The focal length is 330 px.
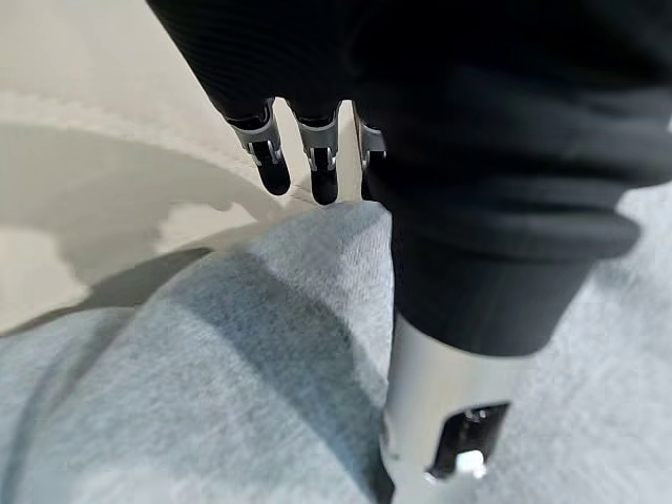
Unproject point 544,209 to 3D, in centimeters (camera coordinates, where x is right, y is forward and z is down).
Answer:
(3.0, 4.9, -0.9)

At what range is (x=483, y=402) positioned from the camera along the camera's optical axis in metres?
0.067

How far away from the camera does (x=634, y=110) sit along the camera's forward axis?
0.043 m

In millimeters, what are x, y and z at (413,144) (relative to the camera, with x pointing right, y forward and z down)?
(11, 53, -20)

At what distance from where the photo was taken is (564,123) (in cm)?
4.3

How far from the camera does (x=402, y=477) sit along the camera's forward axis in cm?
8.2

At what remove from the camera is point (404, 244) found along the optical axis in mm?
61

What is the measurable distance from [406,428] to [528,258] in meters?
0.048

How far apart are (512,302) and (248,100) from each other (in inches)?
3.11

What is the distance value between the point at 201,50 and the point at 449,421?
0.096m

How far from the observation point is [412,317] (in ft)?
0.215

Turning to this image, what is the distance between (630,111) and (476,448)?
6.8cm

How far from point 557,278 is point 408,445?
5.0 cm

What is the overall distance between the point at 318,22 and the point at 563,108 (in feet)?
0.135

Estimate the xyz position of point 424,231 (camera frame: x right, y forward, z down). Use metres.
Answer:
(0.014, 0.056, -0.007)

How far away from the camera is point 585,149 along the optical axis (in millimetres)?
45

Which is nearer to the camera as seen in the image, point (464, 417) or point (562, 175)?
point (562, 175)

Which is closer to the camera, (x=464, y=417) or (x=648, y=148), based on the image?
(x=648, y=148)

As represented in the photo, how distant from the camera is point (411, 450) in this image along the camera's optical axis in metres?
0.078

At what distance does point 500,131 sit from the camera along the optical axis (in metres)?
0.045
